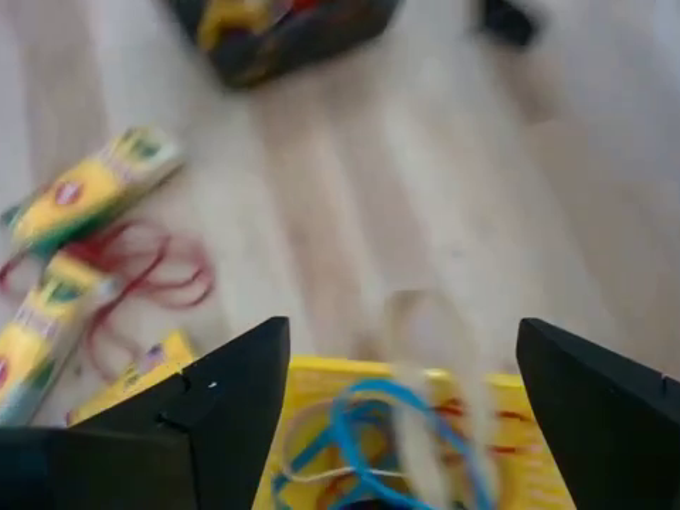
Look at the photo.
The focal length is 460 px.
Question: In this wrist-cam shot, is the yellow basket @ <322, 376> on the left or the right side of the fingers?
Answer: left

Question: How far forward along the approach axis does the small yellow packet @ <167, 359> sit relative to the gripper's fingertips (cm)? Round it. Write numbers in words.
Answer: nine centimetres

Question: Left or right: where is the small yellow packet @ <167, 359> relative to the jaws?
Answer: left

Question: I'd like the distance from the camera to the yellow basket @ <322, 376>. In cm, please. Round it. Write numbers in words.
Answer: twenty centimetres

